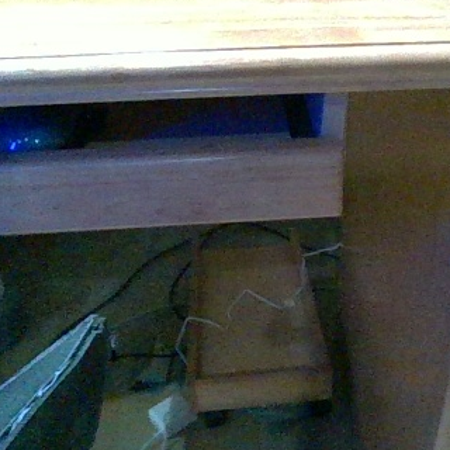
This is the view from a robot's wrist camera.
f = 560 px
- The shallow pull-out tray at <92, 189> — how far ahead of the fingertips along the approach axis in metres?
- Projected onto the approach axis, the distance from the fingertips to the shallow pull-out tray at <92, 189> comes to 0.211 m.
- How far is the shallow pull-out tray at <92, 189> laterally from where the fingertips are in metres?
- The side offset from the fingertips to the shallow pull-out tray at <92, 189> works out to 0.122 m left.
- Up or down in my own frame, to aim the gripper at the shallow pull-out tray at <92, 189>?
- In the gripper's frame, pointing straight at the shallow pull-out tray at <92, 189> requires the gripper to move down.
